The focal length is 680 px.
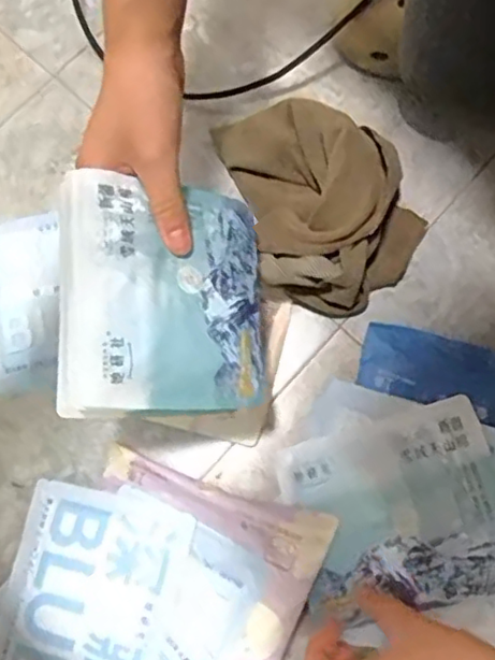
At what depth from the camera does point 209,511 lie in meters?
0.43

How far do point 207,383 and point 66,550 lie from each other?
0.15m

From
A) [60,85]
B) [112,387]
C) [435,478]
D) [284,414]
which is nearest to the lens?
[112,387]

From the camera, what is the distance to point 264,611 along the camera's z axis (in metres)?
0.41

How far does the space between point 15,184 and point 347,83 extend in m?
0.27

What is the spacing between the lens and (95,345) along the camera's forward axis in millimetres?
359

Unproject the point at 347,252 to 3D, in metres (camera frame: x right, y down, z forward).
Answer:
(0.068, -0.053, 0.457)

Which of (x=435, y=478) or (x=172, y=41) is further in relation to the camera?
(x=435, y=478)

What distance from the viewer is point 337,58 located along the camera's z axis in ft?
1.74

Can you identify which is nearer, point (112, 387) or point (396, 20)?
point (112, 387)

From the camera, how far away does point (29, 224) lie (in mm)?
513

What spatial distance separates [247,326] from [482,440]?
0.16 meters

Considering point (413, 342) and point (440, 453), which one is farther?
point (413, 342)

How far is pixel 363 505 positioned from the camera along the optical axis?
41.9cm

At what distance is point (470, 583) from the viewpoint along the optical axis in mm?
387

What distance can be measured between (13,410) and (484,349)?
0.34 meters

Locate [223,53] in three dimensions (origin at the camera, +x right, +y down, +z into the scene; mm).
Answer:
(-19, -222, 547)

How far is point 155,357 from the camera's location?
1.217 feet

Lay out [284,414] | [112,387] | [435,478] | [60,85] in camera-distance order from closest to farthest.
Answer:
[112,387] → [435,478] → [284,414] → [60,85]

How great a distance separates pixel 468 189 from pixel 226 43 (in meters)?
0.23

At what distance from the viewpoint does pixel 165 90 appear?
14.59 inches

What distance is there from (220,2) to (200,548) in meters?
0.42

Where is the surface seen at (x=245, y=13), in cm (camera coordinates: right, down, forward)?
(-0.2, -25.8, 55.6)
